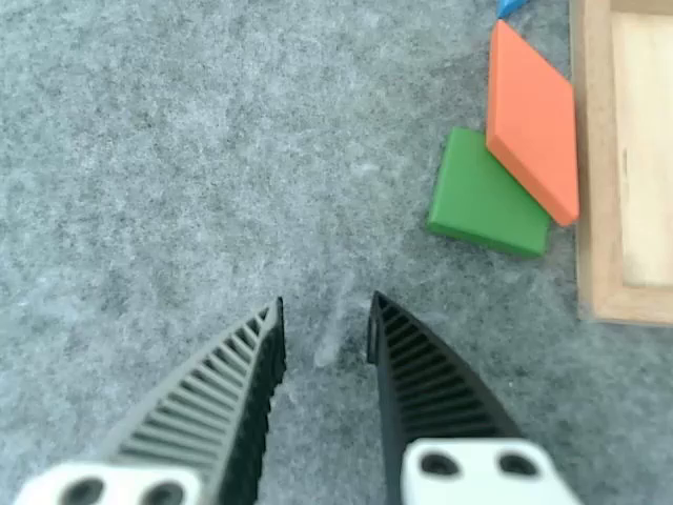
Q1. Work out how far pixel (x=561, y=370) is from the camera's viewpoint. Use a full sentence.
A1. The camera sees pixel (x=561, y=370) at a depth of 14.6 centimeters.

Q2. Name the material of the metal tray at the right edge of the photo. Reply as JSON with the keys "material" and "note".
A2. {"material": "wood", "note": "The tray at the right edge looks wooden, not metal."}

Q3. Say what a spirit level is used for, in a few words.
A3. Checking whether a surface is level

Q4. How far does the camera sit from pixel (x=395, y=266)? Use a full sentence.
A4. The camera depth at pixel (x=395, y=266) is 15.3 centimeters.

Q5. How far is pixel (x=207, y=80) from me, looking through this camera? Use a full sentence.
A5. The distance between the lens and pixel (x=207, y=80) is 16.6 centimeters.

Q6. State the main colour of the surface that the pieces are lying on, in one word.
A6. Grey

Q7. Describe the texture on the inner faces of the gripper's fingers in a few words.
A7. Rows of parallel ridges

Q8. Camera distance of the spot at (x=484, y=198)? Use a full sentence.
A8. Measured from the camera, the spot at (x=484, y=198) is 14.6 centimeters away.

